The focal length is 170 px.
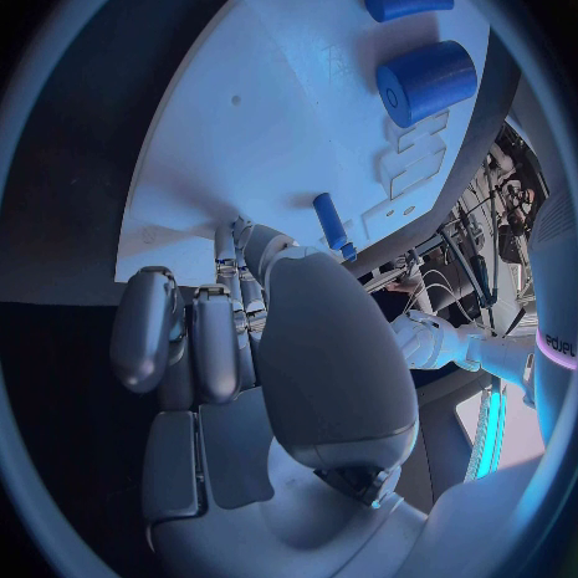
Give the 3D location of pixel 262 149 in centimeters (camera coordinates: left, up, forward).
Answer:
(1.5, 6.7, 8.7)

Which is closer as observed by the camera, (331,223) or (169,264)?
(331,223)

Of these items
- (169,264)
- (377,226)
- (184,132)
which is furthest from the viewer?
(377,226)

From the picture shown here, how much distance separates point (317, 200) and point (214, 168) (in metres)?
0.084

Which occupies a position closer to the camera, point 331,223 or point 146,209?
point 146,209

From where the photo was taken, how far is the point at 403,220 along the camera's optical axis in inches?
10.51

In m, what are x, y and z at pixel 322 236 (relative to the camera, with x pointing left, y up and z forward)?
(-0.047, 0.058, 0.226)

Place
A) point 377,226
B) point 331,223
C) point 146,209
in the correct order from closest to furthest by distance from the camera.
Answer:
point 146,209, point 331,223, point 377,226

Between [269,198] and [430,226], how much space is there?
0.558m

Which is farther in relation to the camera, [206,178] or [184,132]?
[206,178]

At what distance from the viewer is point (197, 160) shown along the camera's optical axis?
0.074 metres

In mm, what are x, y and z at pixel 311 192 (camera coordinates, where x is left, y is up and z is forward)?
(-20, 68, 137)

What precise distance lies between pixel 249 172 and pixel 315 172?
0.175 feet

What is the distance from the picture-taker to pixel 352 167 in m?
0.126

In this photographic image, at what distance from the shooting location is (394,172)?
12.0 centimetres

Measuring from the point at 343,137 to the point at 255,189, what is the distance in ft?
0.235

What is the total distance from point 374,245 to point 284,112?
13.90 inches

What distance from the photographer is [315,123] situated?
8.4cm

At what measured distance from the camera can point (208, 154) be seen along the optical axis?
74mm

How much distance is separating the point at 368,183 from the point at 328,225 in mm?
78

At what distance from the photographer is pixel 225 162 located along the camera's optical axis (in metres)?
0.083

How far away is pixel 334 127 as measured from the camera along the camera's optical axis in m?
0.089

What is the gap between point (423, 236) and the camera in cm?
48.8
